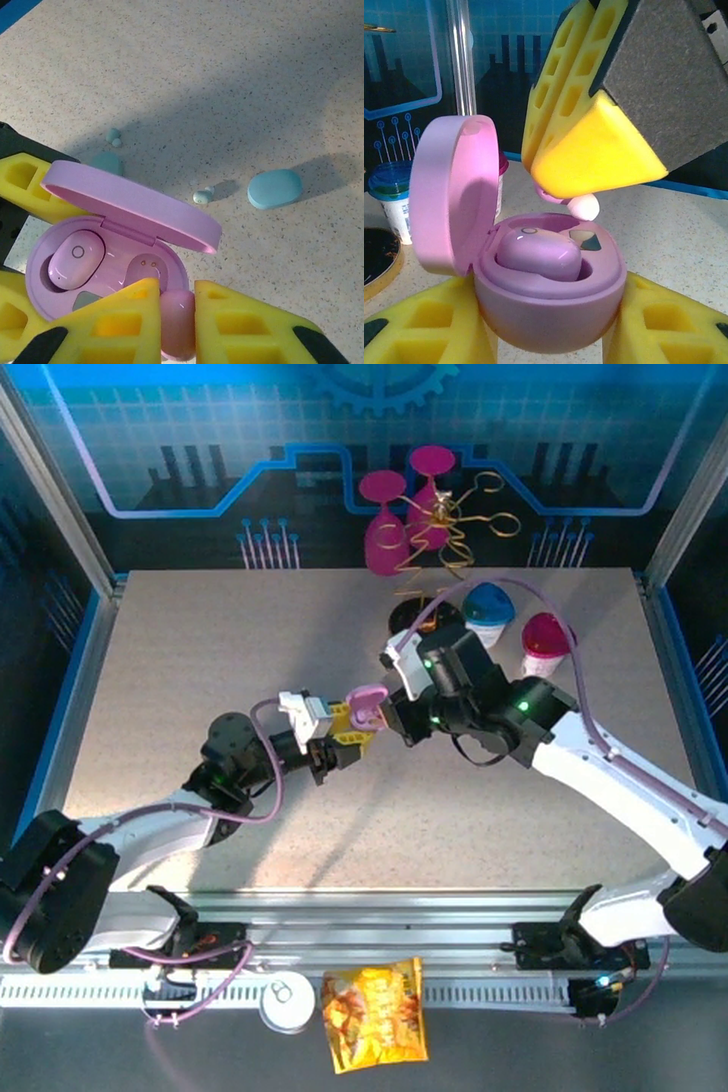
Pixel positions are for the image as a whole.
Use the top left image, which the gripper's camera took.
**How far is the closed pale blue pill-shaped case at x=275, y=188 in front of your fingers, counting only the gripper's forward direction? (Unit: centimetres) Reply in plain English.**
In the pointing direction, the distance still to close between the jaws and the closed pale blue pill-shaped case at x=275, y=188 is 22.6 centimetres.

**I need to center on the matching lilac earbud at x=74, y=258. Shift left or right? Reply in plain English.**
To bring the tool in line with the matching lilac earbud at x=74, y=258, nudge it left.

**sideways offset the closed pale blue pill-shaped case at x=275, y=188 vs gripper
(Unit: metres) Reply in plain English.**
The left/right gap between the gripper fingers and the closed pale blue pill-shaped case at x=275, y=188 measures 0.110 metres to the right.

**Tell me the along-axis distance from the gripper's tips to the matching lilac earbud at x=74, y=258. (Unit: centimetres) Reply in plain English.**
The along-axis distance from the fingertips to the matching lilac earbud at x=74, y=258 works out to 1.1 centimetres.

